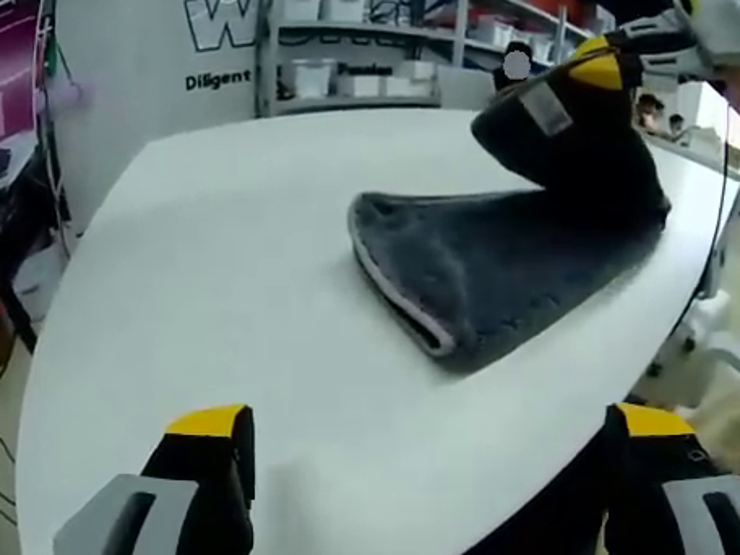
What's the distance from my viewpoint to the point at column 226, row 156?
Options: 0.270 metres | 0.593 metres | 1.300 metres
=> 0.593 metres
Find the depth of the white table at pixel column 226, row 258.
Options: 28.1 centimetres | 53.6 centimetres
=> 28.1 centimetres
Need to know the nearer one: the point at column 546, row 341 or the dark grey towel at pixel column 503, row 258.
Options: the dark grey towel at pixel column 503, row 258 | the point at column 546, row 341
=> the point at column 546, row 341
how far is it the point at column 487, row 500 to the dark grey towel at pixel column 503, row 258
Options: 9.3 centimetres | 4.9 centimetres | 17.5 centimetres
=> 17.5 centimetres
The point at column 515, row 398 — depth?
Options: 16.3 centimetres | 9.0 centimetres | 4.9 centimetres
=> 16.3 centimetres
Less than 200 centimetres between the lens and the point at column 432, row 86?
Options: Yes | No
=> No
